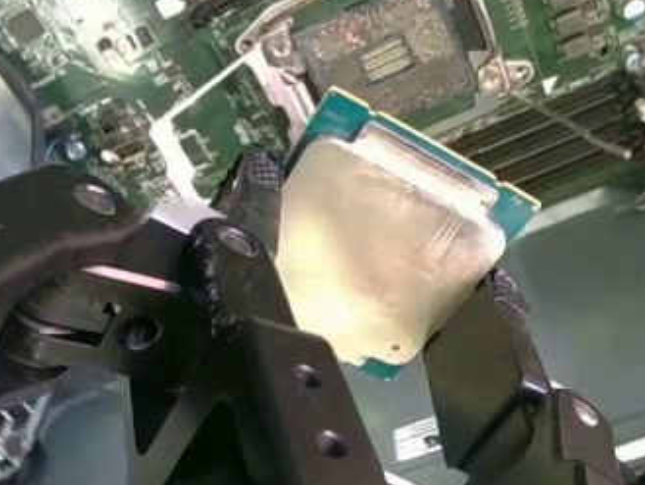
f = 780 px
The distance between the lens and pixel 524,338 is 5 inches.
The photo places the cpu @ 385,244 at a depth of 6 inches.
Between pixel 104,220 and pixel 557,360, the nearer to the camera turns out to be pixel 104,220.
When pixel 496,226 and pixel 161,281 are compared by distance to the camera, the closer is pixel 161,281.
